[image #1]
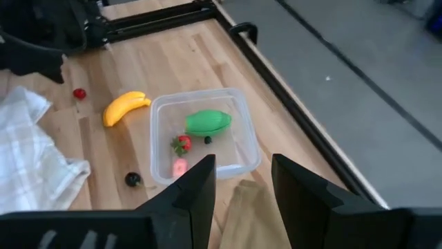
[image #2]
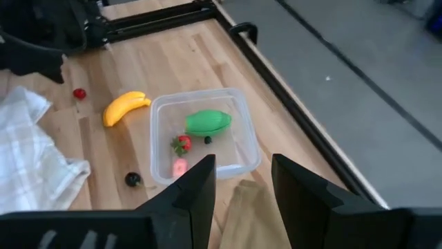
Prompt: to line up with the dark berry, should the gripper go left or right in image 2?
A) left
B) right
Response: A) left

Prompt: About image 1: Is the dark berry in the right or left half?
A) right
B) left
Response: B) left

